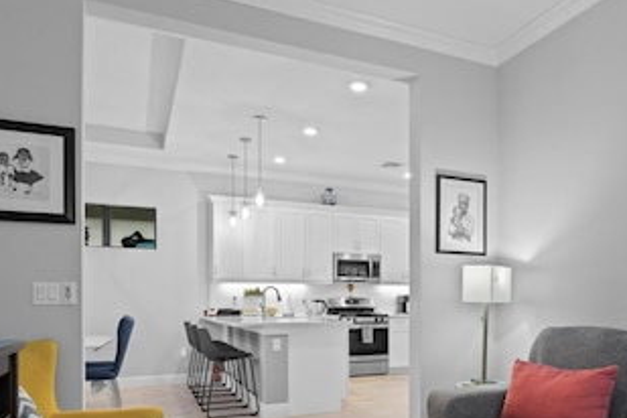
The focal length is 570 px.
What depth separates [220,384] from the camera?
275 inches

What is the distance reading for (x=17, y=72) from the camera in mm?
3199

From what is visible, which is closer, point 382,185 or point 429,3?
point 429,3

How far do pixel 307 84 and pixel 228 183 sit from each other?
330cm

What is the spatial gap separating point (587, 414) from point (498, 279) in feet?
4.54

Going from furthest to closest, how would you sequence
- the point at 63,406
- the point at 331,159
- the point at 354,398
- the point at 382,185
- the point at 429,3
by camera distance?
1. the point at 382,185
2. the point at 331,159
3. the point at 354,398
4. the point at 429,3
5. the point at 63,406

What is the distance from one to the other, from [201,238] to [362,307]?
2.42m

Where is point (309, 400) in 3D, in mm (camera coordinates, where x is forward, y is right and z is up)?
(5293, -26, -1816)

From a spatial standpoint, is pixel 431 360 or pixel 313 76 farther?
pixel 313 76

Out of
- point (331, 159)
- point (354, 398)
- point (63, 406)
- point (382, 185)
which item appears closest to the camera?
point (63, 406)

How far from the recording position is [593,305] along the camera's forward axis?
299cm

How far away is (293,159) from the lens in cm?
764

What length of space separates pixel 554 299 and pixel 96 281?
5734 mm

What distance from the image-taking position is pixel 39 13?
3.29 metres

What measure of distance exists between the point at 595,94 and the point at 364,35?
1.51 metres

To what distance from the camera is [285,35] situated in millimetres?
3716

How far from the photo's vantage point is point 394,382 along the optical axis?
279 inches

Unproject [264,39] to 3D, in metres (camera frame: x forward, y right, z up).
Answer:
(3.68, -0.24, 0.97)

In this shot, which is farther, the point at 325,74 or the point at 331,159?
the point at 331,159

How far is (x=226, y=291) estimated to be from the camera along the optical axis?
797 cm

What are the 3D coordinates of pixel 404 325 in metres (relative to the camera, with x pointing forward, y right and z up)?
(8.09, 1.34, -1.70)

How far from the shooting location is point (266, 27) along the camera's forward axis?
3687 mm

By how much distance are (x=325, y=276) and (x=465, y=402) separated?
5.63 meters
